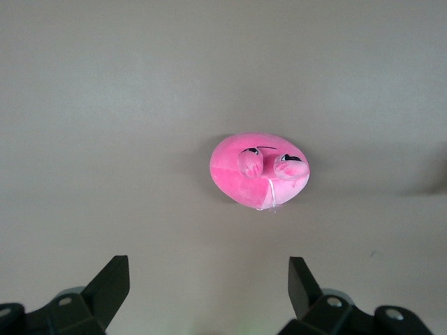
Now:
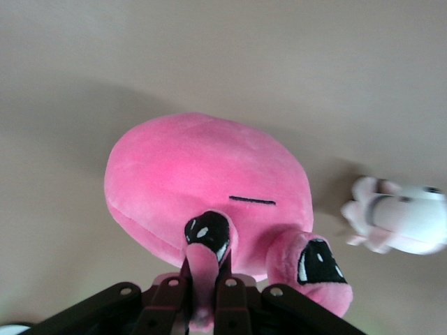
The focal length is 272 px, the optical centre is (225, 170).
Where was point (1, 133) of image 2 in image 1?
[189, 186]
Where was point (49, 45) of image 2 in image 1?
[215, 118]
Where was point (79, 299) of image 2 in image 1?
[252, 315]
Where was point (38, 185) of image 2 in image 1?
[215, 219]
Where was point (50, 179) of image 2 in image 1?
[223, 213]
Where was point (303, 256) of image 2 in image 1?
moved
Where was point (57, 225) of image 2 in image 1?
[230, 249]
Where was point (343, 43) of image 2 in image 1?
[423, 52]
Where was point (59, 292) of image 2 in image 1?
[236, 309]
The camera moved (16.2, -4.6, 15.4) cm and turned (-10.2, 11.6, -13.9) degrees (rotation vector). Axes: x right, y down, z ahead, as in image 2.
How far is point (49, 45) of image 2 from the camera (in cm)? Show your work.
In image 1: (215, 118)
Lens distortion: small
Without the rotation = (215, 118) rotated by (10.2, -11.6, 13.9) degrees = (177, 56)
Disparity in x = 177 - 49 = 128 px
Pixels from centre = 177 - 225 = -48 px
Depth = (focal length × move right - pixels from centre × move ahead) / disparity = (272 × 16.2 - (-48) × 15.4) / 128 = (4406.4 - (-739.2)) / 128 = 5145.6 / 128 = 40.2 cm
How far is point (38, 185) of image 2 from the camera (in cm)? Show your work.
In image 1: (215, 219)
Lens distortion: small
Without the rotation = (215, 219) rotated by (10.2, -11.6, 13.9) degrees = (154, 160)
Disparity in x = 154 - 38 = 116 px
Pixels from centre = 154 - 225 = -71 px
Depth = (focal length × move right - pixels from centre × move ahead) / disparity = (272 × 16.2 - (-71) × 15.4) / 116 = (4406.4 - (-1093.4)) / 116 = 5499.8 / 116 = 47.4 cm
